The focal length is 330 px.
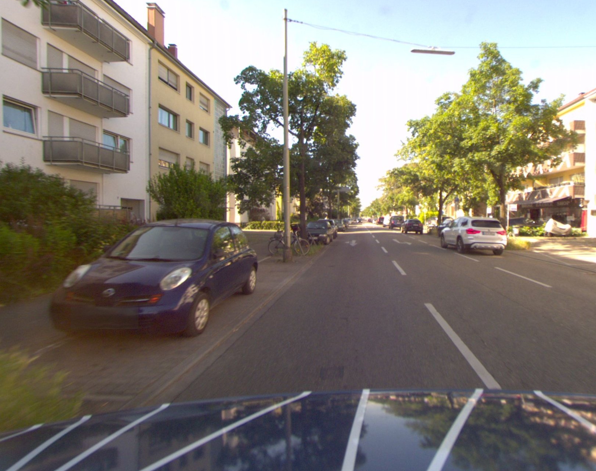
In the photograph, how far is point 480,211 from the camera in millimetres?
47942

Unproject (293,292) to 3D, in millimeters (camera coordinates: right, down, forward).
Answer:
(-14, 1324, 8014)

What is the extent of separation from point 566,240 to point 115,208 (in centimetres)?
2962

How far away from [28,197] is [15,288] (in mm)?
5101

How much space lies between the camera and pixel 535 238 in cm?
2427

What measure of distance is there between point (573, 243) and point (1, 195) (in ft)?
90.1

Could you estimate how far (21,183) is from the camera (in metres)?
11.3

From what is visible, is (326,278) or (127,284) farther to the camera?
(326,278)

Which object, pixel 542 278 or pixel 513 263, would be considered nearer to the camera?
pixel 542 278

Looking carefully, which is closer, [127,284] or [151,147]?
[127,284]

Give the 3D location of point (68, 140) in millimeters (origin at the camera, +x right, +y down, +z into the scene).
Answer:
(-9823, -4249, 17103)

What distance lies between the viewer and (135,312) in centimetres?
435

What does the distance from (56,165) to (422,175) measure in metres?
23.3

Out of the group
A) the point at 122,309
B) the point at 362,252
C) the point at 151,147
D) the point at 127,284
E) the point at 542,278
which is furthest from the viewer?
the point at 151,147

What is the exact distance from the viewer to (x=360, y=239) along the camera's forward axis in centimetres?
2483

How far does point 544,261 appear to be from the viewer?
12.2 metres

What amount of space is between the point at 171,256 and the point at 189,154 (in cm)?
2216

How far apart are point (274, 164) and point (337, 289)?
7855mm

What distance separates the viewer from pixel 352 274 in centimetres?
970

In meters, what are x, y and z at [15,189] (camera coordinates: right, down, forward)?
(-7.41, -1.28, 10.85)

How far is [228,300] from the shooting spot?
6.09 meters

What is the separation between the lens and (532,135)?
1680cm

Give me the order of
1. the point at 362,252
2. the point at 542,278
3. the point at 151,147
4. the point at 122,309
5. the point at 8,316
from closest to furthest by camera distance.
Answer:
1. the point at 122,309
2. the point at 8,316
3. the point at 542,278
4. the point at 362,252
5. the point at 151,147
